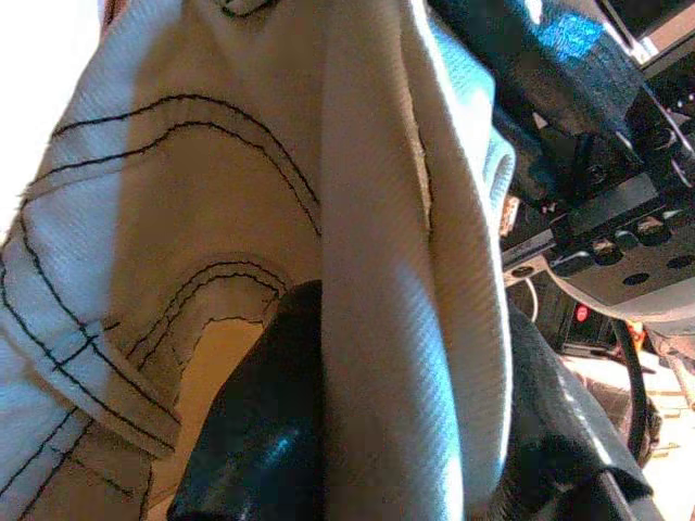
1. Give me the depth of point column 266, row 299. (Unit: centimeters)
Around 10.9 centimeters.
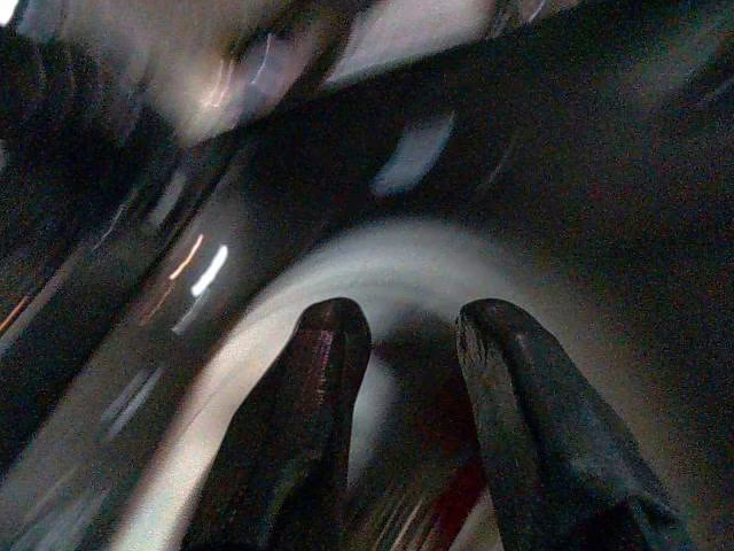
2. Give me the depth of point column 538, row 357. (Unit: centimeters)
Around 7.3 centimeters.
